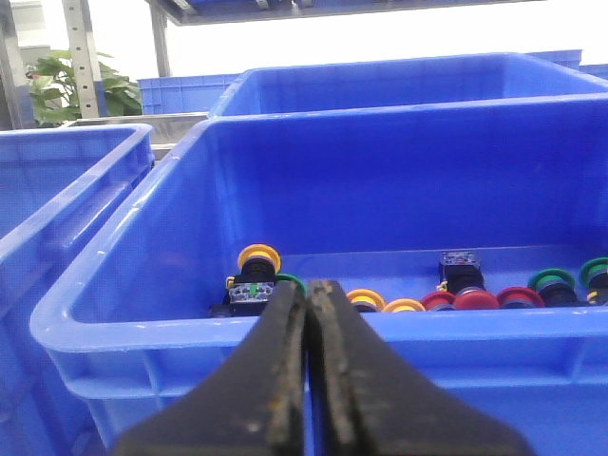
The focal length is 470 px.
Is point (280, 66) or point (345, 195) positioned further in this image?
point (280, 66)

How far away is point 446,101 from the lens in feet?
2.44

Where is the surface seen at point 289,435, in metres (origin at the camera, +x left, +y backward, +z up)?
(0.002, -0.061, -0.029)

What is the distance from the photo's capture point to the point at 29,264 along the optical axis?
0.26 meters

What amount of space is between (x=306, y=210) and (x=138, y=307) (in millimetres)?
240

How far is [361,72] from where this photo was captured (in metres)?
0.74

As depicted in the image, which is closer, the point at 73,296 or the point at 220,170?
the point at 73,296

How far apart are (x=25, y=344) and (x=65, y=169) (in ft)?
0.78

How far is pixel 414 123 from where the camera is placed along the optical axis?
43.2cm

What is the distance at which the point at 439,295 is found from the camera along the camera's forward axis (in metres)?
0.39

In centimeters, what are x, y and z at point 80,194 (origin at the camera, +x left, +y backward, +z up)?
(14.4, -30.4, 0.9)

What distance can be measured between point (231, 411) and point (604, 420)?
0.659 ft

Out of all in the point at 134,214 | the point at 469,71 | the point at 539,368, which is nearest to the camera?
the point at 539,368

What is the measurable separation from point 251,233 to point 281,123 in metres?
0.12

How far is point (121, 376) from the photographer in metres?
0.19

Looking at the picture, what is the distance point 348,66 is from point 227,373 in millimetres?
710

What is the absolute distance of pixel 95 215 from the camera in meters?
0.32

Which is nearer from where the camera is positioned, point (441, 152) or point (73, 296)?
point (73, 296)

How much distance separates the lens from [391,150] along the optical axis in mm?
444

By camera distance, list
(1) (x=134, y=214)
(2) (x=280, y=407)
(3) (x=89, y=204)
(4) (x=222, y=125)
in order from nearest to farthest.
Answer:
(2) (x=280, y=407) → (1) (x=134, y=214) → (3) (x=89, y=204) → (4) (x=222, y=125)

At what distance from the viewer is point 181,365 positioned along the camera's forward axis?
186 millimetres

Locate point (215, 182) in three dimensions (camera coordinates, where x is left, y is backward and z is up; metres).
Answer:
(0.086, -0.448, 0.025)
